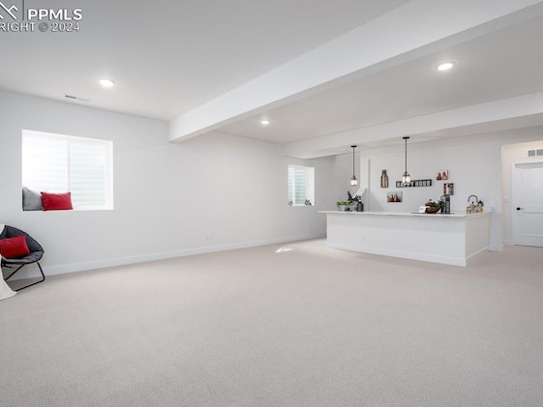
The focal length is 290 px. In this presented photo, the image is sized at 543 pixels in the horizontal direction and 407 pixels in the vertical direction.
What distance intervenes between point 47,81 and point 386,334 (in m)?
4.79

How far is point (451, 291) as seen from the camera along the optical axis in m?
3.58

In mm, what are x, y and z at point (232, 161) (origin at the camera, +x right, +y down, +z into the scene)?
(-884, -949, 6711)

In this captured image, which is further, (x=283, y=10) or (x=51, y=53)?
(x=51, y=53)

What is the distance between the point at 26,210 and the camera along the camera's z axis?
426cm

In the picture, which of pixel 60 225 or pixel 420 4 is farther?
pixel 60 225

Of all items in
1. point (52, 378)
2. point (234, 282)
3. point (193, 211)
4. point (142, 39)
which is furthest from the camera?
point (193, 211)

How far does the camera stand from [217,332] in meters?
2.51

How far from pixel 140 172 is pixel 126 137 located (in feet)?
2.10

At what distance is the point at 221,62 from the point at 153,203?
3.16 m

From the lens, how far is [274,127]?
19.6 ft

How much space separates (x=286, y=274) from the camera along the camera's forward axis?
4.44 meters

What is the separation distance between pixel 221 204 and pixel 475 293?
4748 mm

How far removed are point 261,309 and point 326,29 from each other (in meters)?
2.74

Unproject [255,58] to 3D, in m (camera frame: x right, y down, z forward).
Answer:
(-0.18, -1.55, 3.15)

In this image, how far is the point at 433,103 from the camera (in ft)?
14.9

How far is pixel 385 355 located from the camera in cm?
215

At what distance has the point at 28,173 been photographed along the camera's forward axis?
443 centimetres

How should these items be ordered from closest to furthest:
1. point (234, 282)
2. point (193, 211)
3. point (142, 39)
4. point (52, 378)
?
point (52, 378) < point (142, 39) < point (234, 282) < point (193, 211)

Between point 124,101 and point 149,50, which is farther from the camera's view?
point 124,101

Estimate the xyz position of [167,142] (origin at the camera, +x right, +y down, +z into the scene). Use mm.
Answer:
(-1988, -1169, 5643)

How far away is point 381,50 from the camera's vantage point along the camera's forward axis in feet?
8.07

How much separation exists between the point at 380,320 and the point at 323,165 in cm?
674
